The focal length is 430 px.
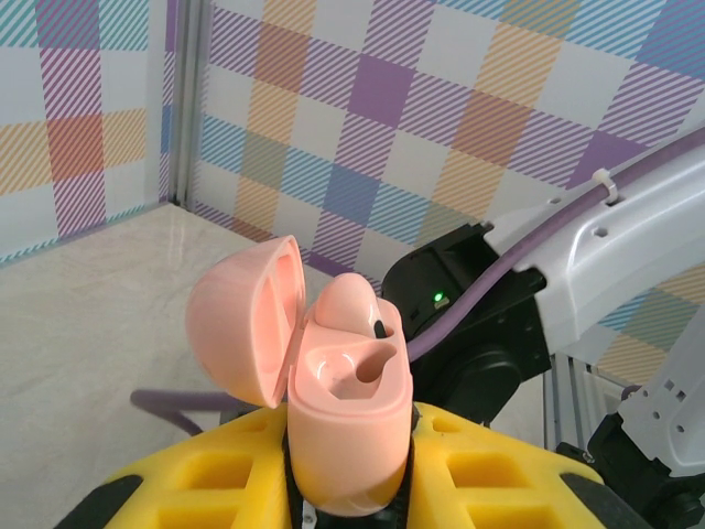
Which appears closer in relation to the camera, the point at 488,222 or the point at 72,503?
the point at 488,222

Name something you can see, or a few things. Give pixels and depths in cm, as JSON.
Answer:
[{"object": "charging case", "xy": [343, 424], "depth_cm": 6.2}]

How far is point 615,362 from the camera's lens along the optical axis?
2.280ft

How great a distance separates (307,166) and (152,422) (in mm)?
487

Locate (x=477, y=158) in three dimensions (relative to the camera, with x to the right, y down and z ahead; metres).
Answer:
(0.198, -0.163, 0.651)

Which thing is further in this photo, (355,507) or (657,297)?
(657,297)

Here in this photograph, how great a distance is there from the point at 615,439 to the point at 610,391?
318mm

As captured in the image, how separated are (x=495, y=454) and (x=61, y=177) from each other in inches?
28.26

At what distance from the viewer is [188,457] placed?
0.069 meters

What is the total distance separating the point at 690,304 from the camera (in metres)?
0.623

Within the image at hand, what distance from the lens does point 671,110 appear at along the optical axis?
0.543 meters

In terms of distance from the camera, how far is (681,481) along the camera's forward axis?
348mm

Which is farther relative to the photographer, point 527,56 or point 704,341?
point 527,56

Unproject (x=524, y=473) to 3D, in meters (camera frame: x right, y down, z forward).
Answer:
(0.028, 0.032, 0.066)

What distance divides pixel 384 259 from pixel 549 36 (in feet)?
1.344

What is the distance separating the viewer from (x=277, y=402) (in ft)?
0.240

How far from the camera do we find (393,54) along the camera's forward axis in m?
0.638

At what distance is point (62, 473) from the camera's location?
36.2 centimetres
